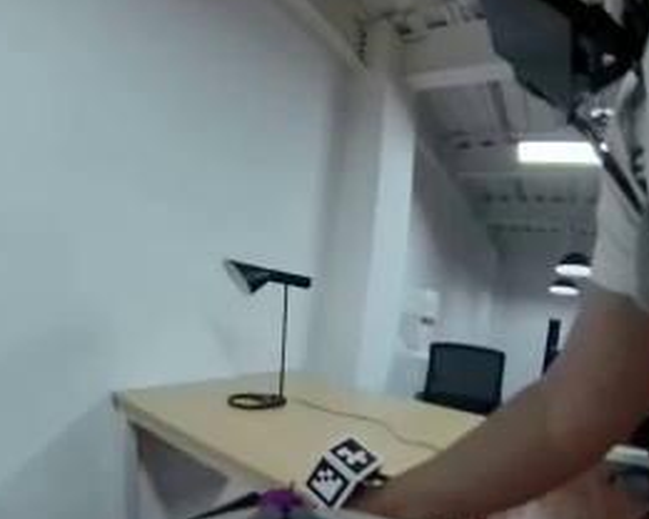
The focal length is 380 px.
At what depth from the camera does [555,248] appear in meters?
4.447

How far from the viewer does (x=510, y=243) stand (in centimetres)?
470.8

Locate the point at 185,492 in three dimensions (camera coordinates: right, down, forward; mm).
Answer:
(-456, 797, 1065)

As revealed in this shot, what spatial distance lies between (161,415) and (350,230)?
49.21 inches

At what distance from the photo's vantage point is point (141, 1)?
98.7 cm

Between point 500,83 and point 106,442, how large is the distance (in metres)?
2.819

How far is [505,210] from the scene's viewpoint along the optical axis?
13.804 ft

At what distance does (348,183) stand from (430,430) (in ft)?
4.036

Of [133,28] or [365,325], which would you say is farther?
[365,325]

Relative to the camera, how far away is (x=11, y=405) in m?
0.667

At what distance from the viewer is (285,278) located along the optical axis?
3.503 ft

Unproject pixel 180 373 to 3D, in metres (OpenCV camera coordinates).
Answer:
(-0.456, 0.360, 1.103)

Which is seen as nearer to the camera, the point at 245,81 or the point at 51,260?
the point at 51,260

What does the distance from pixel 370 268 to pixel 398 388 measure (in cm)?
82.1

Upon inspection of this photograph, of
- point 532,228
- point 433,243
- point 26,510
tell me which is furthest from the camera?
point 532,228

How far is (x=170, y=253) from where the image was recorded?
1088mm

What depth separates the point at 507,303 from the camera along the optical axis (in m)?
4.614

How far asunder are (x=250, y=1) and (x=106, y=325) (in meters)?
1.333

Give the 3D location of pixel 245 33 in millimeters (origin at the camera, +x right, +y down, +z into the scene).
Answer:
(-266, -869, 1350)

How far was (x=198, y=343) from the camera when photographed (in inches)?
46.03

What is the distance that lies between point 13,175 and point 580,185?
4.219m

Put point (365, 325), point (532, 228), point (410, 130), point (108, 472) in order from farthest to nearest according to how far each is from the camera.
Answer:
point (532, 228)
point (410, 130)
point (365, 325)
point (108, 472)
